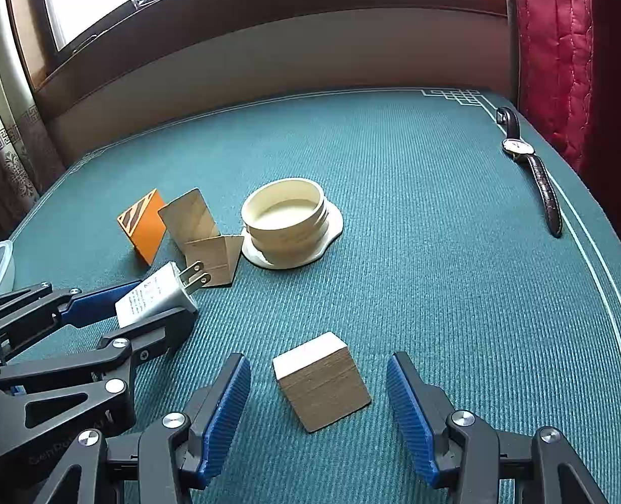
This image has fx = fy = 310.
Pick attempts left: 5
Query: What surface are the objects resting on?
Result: A ribbed teal mat
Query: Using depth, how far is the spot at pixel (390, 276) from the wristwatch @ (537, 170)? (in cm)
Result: Approximately 14.0 cm
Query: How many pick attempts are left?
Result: There are 5 pick attempts left.
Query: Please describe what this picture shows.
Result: Black gripper fingers with blue pads reach over a teal surface holding a small block, a cream round container, folded cardboard pieces and a watch, while another gripper at the left holds a white plug adapter.
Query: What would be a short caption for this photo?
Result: Robot grippers and small objects
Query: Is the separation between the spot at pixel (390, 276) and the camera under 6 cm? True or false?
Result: False
